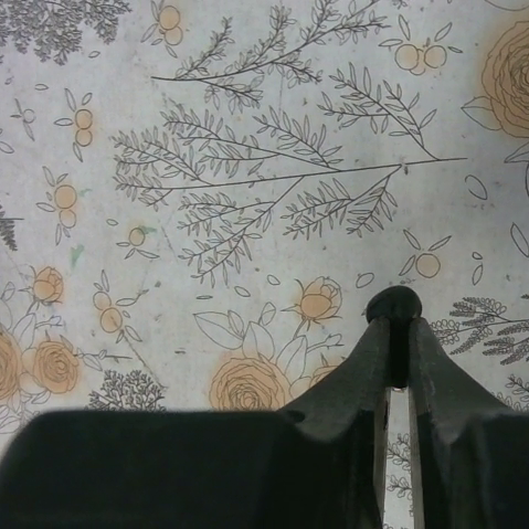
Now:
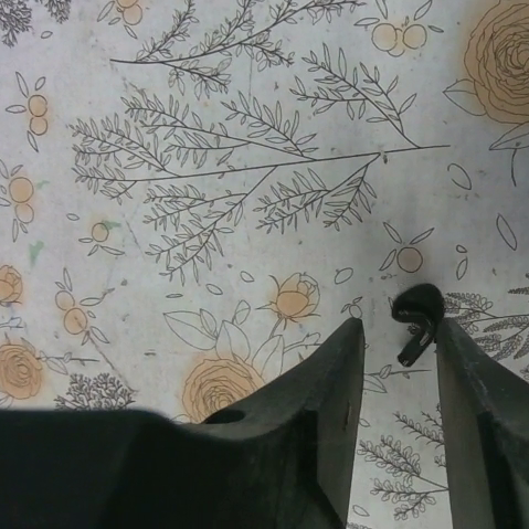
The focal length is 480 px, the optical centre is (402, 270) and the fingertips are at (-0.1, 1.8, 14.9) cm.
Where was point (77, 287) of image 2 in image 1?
[114, 288]
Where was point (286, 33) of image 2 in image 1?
[315, 53]
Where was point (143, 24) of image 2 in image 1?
[183, 45]
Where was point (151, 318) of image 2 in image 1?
[182, 318]
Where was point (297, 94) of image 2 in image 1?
[324, 109]
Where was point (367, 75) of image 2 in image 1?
[390, 92]
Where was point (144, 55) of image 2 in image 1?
[182, 73]
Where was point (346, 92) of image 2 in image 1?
[370, 107]
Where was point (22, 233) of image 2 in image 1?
[65, 237]
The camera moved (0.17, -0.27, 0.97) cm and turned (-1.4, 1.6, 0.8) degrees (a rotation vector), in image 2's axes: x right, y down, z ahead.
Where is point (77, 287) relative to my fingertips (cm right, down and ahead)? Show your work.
Same point in image 1: (114, 288)
Lens distortion: small
Without the rotation = (114, 288) rotated by (1.4, -1.6, -0.8) degrees = (96, 281)
Disparity in x = 96 − 77 = 19 px
Pixels from centre = 96 − 402 = -306 px
Depth = (focal length × move right − pixels from centre × move ahead) / disparity = (480 × 0.17 − (-306) × 0.97) / 19 = (81.6 − (-296.82)) / 19 = 378.42 / 19 = 19.9 cm
Right of the camera = (x − centre x) × depth / focal length = (77 − 402) × 19.9 / 480 = -13.5 cm
Down from the camera = (y − centre y) × depth / focal length = (287 − 270) × 19.9 / 480 = 0.7 cm
Offset = (right, down, depth) − fingertips = (-13.5, 0.7, 19.9) − (-0.1, 1.8, 14.9) = (-13.4, -1.1, 5.0) cm
Would closing now pinch that exact spot? no
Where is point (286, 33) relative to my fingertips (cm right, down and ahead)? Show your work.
Same point in image 1: (315, 53)
Lens distortion: small
Without the rotation = (315, 53) rotated by (1.4, -1.6, -0.8) degrees = (297, 39)
Disparity in x = 297 − 286 = 11 px
Pixels from centre = 297 − 402 = -105 px
Depth = (focal length × move right − pixels from centre × move ahead) / disparity = (480 × 0.17 − (-105) × 0.97) / 11 = (81.6 − (-101.85)) / 11 = 183.45 / 11 = 16.7 cm
Right of the camera = (x − centre x) × depth / focal length = (286 − 402) × 16.7 / 480 = -4.0 cm
Down from the camera = (y − centre y) × depth / focal length = (33 − 270) × 16.7 / 480 = -8.2 cm
Offset = (right, down, depth) − fingertips = (-4.0, -8.2, 16.7) − (-0.1, 1.8, 14.9) = (-3.9, -10.0, 1.8) cm
Would closing now pinch that exact spot? no
